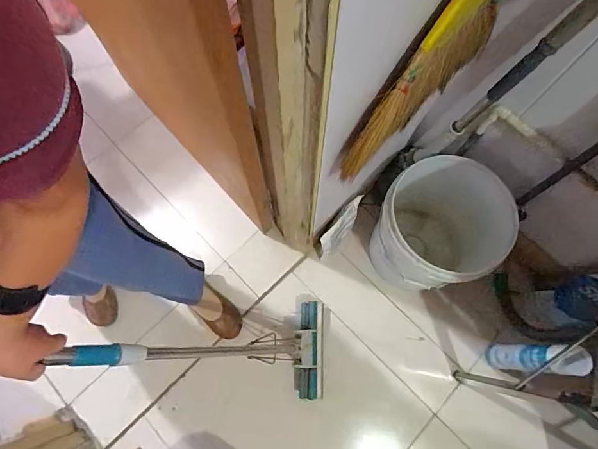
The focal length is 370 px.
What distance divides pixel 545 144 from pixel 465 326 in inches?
23.53

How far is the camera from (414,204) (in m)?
1.11

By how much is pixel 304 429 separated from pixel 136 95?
116.9cm

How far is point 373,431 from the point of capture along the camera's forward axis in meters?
1.05

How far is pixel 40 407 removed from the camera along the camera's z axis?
1105mm

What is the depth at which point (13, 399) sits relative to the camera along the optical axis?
1090 millimetres

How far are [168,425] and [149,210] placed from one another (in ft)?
2.12

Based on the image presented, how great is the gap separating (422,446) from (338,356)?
33.4 cm

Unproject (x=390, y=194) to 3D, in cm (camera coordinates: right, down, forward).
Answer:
(22.4, -7.3, 89.4)

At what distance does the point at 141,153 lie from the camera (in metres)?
1.22

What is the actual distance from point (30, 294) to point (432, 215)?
0.99 m

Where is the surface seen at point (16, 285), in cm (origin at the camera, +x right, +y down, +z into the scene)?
(-28.8, 6.2, 37.3)

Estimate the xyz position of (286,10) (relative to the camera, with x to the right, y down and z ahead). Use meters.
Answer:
(-0.013, -0.208, 0.356)

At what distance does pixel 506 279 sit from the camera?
1.15 m

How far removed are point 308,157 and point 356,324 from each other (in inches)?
26.01

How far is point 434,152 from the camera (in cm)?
98.7

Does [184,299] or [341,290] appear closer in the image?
[184,299]

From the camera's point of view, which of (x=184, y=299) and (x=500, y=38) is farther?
(x=184, y=299)

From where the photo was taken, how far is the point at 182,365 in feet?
3.54

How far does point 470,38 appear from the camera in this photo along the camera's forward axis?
63.3cm

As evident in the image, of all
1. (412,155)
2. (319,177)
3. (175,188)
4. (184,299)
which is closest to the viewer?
(319,177)

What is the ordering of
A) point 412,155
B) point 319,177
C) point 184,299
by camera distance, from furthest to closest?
point 412,155 → point 184,299 → point 319,177
